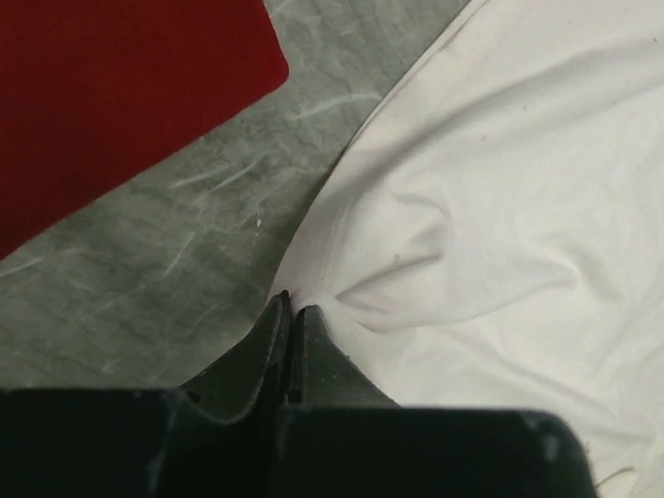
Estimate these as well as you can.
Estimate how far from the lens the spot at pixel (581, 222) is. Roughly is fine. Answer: 0.33 m from the camera.
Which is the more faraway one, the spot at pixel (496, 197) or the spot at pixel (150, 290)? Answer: It would be the spot at pixel (496, 197).
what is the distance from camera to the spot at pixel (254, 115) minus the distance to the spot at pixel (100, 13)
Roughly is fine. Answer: That's about 0.08 m.
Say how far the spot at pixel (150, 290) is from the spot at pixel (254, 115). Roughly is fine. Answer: Roughly 0.08 m in a straight line.
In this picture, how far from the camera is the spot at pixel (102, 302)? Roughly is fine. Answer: Approximately 0.17 m.
